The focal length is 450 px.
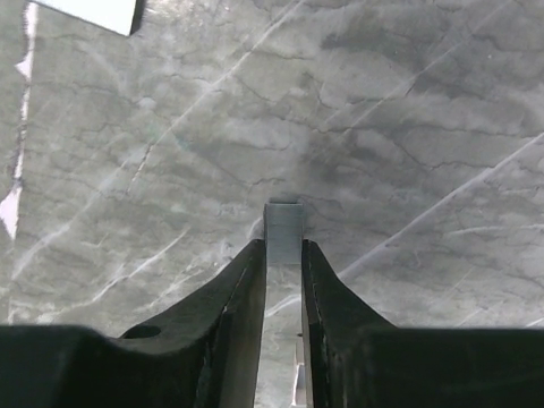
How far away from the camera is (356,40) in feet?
0.375

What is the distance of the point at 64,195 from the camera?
151 mm

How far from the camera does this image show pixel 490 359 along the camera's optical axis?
3.2cm

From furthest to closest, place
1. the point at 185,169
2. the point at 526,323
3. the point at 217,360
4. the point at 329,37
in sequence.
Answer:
1. the point at 526,323
2. the point at 185,169
3. the point at 329,37
4. the point at 217,360

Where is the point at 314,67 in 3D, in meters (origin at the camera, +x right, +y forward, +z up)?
(0.012, 0.120, 0.037)

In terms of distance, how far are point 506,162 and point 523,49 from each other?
35 mm

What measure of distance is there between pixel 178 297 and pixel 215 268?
23 mm

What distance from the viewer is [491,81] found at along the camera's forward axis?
11.8 centimetres

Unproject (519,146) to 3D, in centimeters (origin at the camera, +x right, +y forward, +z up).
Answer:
(7.4, 12.9, 1.7)

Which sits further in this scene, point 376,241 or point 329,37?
point 376,241

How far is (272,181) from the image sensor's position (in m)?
0.142

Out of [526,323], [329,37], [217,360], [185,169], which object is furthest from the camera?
[526,323]

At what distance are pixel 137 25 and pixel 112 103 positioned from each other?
2.5cm

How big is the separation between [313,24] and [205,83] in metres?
0.034

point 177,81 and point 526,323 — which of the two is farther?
point 526,323

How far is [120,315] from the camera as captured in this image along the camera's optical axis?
0.607 ft

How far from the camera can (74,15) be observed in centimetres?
11.1

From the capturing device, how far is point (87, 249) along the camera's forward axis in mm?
165

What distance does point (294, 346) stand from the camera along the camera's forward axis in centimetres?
19.0

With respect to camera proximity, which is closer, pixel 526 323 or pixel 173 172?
pixel 173 172

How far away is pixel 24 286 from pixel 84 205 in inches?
2.05

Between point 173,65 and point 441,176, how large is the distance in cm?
8.6

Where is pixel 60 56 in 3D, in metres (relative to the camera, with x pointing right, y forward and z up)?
(-0.057, 0.123, 0.040)
